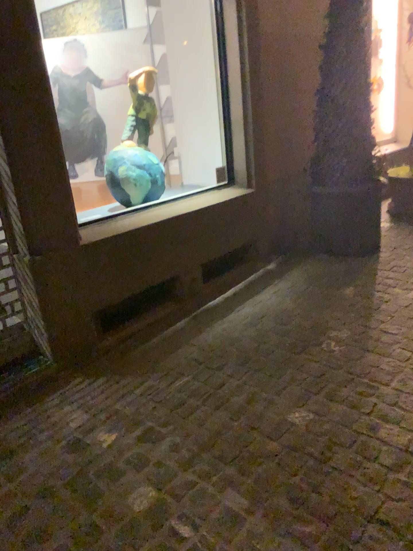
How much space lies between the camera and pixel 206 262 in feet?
10.8

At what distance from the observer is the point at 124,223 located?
256cm

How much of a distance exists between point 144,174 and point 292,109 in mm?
1327

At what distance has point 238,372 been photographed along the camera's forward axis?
2.21 meters

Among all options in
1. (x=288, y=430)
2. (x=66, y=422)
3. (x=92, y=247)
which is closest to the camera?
(x=288, y=430)

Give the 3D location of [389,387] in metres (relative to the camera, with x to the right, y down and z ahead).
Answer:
(0.81, 0.52, 2.00)

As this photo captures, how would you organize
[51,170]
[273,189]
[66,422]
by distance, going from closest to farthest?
1. [66,422]
2. [51,170]
3. [273,189]

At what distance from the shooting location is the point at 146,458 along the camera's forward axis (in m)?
1.75

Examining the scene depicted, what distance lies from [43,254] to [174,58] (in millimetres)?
2236

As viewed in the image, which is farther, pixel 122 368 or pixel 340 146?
pixel 340 146

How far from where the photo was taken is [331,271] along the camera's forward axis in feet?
10.5

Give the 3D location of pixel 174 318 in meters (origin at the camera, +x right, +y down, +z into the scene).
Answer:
(-0.19, 0.30, 2.77)

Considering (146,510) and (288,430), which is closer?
(146,510)

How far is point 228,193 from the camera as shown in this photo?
326 centimetres

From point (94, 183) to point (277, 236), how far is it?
174 centimetres

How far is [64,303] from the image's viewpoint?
2.27m

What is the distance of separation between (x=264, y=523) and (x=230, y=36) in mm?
2919

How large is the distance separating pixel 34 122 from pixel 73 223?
52cm

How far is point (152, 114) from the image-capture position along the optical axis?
312 centimetres

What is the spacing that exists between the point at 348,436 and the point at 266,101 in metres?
2.66

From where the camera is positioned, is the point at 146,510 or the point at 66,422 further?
the point at 66,422

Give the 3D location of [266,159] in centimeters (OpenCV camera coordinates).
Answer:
(49, -87, 358)

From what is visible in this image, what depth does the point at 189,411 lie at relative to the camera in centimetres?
198
